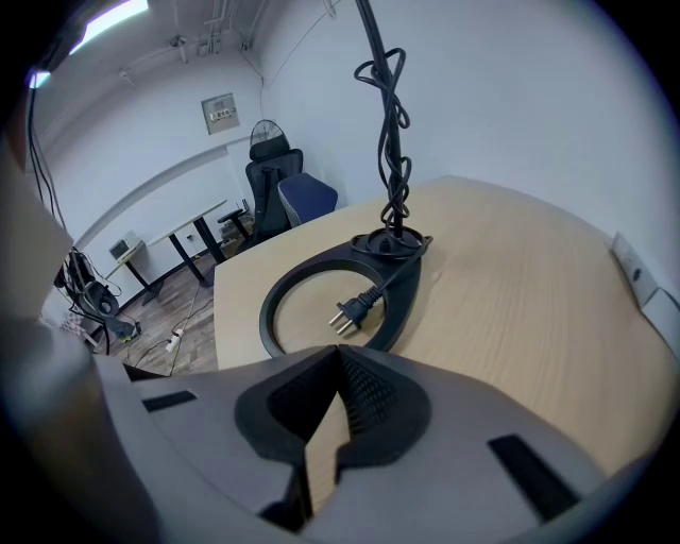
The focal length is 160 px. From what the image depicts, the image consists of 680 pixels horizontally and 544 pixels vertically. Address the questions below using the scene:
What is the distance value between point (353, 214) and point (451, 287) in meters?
0.266

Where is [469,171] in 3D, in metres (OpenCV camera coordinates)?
(0.611, -0.465, 0.583)

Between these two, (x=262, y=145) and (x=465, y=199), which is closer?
(x=465, y=199)

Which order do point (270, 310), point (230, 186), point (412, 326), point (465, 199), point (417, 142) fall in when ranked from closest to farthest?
point (412, 326), point (270, 310), point (465, 199), point (417, 142), point (230, 186)

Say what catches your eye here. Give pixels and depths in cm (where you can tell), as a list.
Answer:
- black cord (390, 85)
- black two-pin plug (356, 311): 14.1 cm

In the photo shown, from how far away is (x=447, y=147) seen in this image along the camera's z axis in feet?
1.960

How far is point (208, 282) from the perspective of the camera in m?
1.504

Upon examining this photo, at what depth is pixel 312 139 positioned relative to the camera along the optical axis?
1.336 meters

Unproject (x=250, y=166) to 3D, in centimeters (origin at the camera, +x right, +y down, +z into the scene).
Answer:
(-76.7, -85.4, 110.5)

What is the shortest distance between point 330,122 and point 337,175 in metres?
0.472

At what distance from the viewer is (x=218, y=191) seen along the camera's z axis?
1874mm

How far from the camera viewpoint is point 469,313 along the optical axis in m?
0.133

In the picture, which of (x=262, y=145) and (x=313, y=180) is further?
(x=262, y=145)

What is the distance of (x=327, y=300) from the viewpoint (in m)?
0.177

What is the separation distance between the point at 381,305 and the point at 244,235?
1308 millimetres

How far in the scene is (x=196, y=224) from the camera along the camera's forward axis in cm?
120.1

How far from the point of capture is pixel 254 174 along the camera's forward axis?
111.3cm

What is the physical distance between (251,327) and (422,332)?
0.580ft
